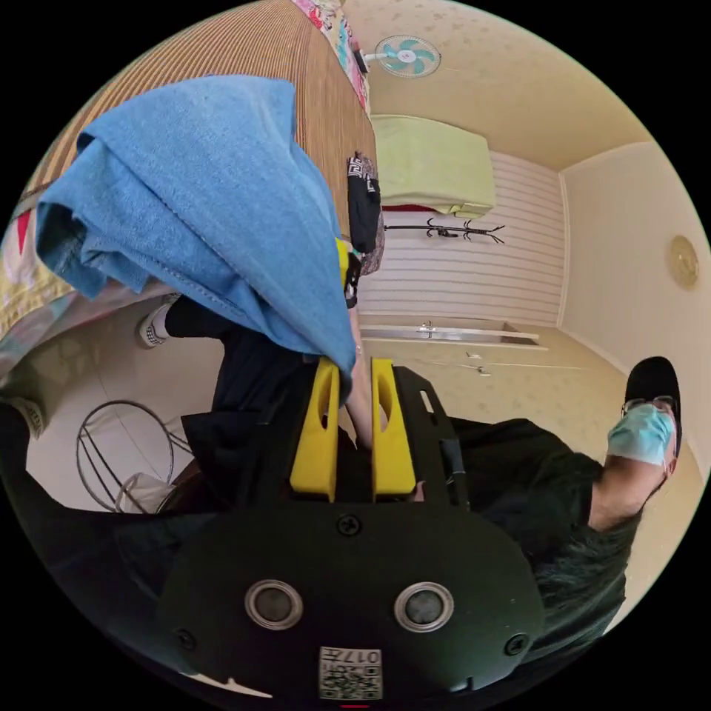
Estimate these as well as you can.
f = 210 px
Between point (x=416, y=183) and point (x=465, y=196), what's the distance (meters)? -> About 0.47 m.
Quick one: depth of point (x=416, y=183) (meters)? -> About 1.37 m.
3 m — is point (x=417, y=183) closer than that to the camera? -> Yes.
Give the depth of point (x=465, y=196) relative to the camera. Use meters. -> About 1.39 m.
